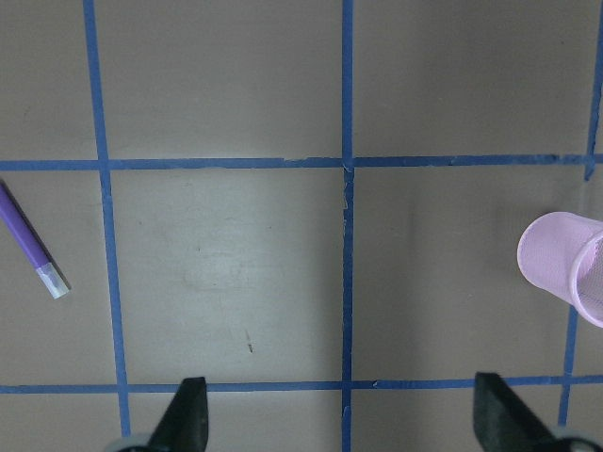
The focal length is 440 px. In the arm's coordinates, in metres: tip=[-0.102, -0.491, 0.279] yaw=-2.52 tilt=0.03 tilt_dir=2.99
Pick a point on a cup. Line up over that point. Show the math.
Cup: at (562, 266)
Spot straight below the gripper: (312, 246)
Error right in the image ≈ 0.208 m
Error up in the image ≈ -0.008 m
Image right, in the arm's axes = (cos(yaw), sin(yaw)) = (cos(-2.52), sin(-2.52)) = (-0.813, -0.582)
Image up, in the arm's axes = (-sin(yaw), cos(yaw)) = (0.582, -0.813)
Move = error right · image right + error up · image up = 0.208 · (-0.813, -0.582) + (-0.008) · (0.582, -0.813) = (-0.174, -0.115) m
Goal = tip + move = (-0.102, -0.491) + (-0.174, -0.115) = (-0.276, -0.606) m
Length of the move = √((-0.174)² + (-0.115)²) = 0.209 m
Already lined up (within 0.02 m)? 0.209 ≥ 0.02, so no
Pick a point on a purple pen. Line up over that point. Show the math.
Purple pen: at (31, 241)
Spot straight below the gripper: (312, 246)
Error right in the image ≈ -0.279 m
Error up in the image ≈ 0.012 m
Image right, in the arm's axes = (cos(yaw), sin(yaw)) = (cos(-2.52), sin(-2.52)) = (-0.813, -0.582)
Image up, in the arm's axes = (-sin(yaw), cos(yaw)) = (0.582, -0.813)
Move = error right · image right + error up · image up = -0.279 · (-0.813, -0.582) + 0.012 · (0.582, -0.813) = (0.234, 0.153) m
Goal = tip + move = (-0.102, -0.491) + (0.234, 0.153) = (0.132, -0.338) m
Length of the move = √(0.234² + 0.153²) = 0.280 m
Already lined up (within 0.02 m)? 0.280 ≥ 0.02, so no
